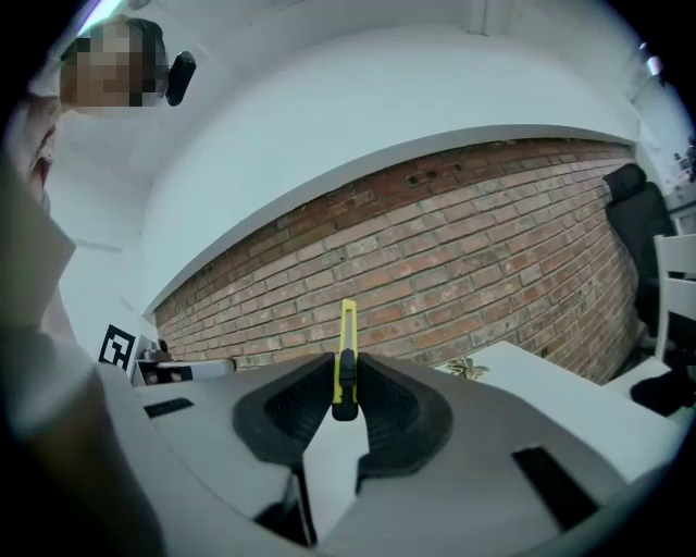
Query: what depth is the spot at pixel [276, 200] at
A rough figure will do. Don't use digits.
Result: four hundred ninety-eight millimetres
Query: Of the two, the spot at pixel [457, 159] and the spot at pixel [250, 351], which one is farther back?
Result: the spot at pixel [250, 351]
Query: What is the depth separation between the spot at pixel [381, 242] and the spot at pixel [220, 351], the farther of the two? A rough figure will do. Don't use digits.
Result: one hundred forty-five millimetres
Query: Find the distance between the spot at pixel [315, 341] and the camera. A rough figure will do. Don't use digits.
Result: five hundred fifty-seven millimetres
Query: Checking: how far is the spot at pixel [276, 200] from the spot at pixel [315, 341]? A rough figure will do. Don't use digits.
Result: five hundred six millimetres
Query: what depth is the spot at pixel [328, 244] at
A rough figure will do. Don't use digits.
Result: five hundred seventy-nine millimetres
